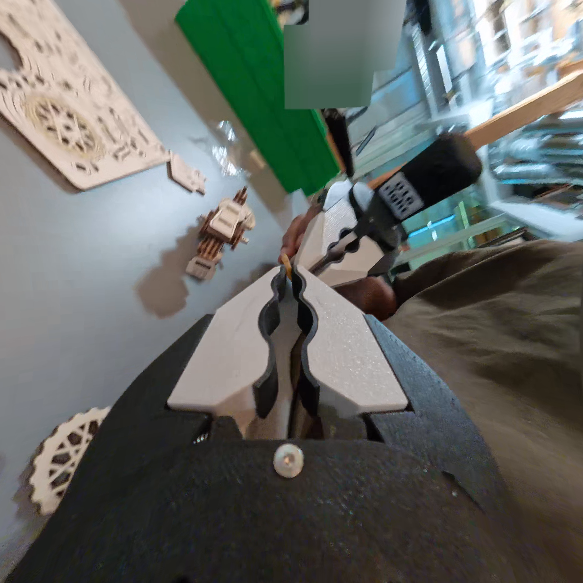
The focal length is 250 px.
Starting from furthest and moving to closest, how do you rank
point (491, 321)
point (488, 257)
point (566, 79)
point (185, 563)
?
point (566, 79) > point (488, 257) > point (491, 321) > point (185, 563)

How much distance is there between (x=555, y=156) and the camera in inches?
96.93

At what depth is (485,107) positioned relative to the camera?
10.542 ft

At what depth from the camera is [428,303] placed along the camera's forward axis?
12.52 inches

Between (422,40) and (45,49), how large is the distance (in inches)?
266.65

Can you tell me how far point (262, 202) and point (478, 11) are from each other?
15.710 ft

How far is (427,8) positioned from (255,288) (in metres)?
3.50

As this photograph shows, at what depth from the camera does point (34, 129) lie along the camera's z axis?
11.3 cm

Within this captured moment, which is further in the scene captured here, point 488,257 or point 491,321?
point 488,257

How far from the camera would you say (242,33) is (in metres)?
0.30

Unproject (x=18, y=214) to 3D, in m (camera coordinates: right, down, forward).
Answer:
(-0.106, -0.030, 0.098)

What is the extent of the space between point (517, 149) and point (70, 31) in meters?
4.18

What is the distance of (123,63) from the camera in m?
0.19

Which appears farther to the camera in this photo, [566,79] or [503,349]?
[566,79]

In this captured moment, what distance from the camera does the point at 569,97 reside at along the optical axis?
6.693 ft

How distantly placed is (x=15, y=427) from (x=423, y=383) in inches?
4.87

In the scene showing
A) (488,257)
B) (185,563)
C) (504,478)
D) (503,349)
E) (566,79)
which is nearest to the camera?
(185,563)

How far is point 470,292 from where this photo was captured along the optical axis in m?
0.30

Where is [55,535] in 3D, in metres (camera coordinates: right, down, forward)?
(-0.041, 0.043, 0.044)

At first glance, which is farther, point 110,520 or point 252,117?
point 252,117

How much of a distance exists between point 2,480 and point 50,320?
0.05m

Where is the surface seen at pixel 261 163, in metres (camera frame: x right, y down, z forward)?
(-0.044, -0.188, 0.367)

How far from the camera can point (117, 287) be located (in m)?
0.12
